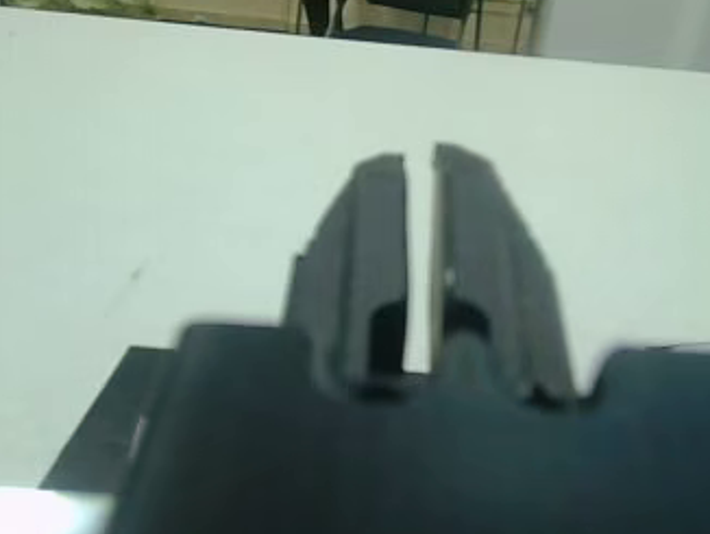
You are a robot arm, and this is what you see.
How much more distant than point (136,258) is point (604,155) in cm? Answer in JSON.
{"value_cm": 15.4}
How much more distant than point (630,73) is point (658,57) in cm? Answer in JSON.
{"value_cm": 168.1}
How much more distant than point (593,243) is point (562,160) in cm? Answer in JSON.
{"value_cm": 9.3}
Distance between point (604,155) and point (658,57) please
(in cm) Answer in JSON.
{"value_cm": 228.0}
Give me the direct distance from point (136,258) to point (562,160). (in cm) Answer in JSON.
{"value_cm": 25.4}
what is distance between point (630,73) and point (427,92)
(in cm) Answer in JSON.
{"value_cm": 28.0}
Depth to point (427,92), please. (in cm) Answer in JSON.
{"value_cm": 48.4}
